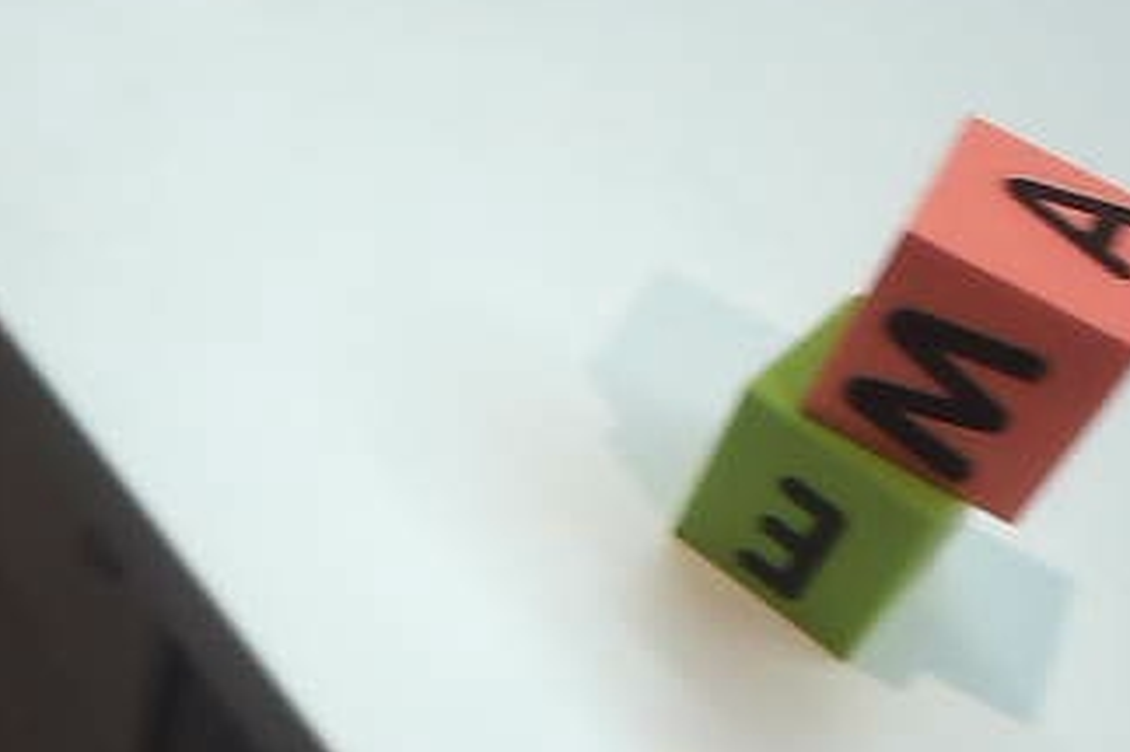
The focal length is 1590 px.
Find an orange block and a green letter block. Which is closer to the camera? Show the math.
Orange block: pixel (1012, 309), depth ≈ 29.2 cm
Green letter block: pixel (802, 512), depth ≈ 33.8 cm
Depths: 29.2 < 33.8
Closer to the camera: orange block
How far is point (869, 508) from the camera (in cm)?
32.7
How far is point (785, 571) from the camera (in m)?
0.349
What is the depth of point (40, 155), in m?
0.396
